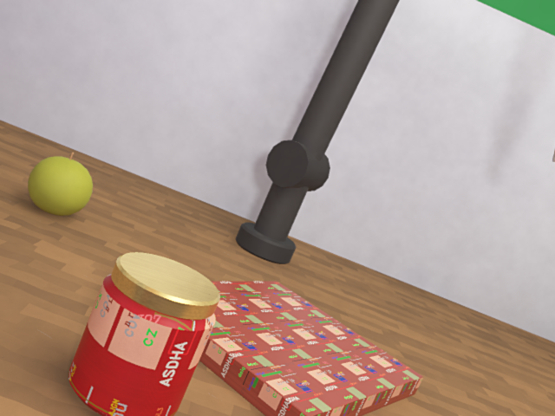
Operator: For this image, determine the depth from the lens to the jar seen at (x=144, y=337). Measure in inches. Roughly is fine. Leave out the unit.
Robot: 16
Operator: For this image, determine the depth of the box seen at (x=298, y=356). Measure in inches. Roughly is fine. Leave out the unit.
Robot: 24
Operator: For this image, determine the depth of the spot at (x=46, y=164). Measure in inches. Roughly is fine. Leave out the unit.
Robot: 30
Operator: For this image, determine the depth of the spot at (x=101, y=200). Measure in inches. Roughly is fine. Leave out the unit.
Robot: 38
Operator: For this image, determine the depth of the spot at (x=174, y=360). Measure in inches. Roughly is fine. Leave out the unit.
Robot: 17
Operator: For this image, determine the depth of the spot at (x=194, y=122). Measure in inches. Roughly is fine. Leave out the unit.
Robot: 49
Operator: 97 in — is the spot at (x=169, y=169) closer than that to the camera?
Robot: Yep.
